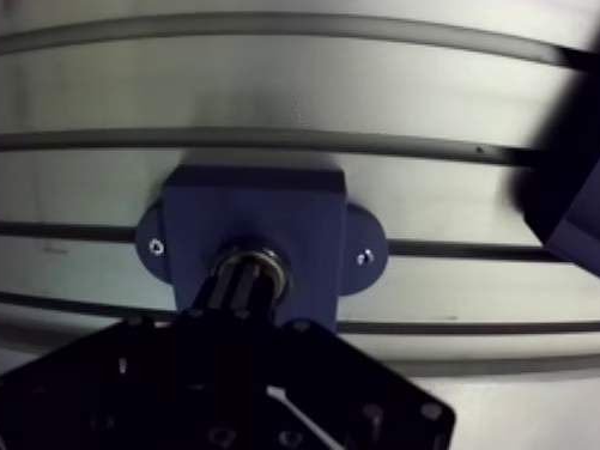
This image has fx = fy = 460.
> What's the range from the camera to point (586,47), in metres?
0.163 metres
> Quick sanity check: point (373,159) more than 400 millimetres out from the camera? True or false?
False
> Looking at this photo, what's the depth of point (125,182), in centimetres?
20.6 centimetres
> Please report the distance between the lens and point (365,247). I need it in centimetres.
20.5 centimetres
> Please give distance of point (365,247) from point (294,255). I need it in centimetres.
3.5 centimetres
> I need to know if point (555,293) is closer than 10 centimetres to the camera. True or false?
False
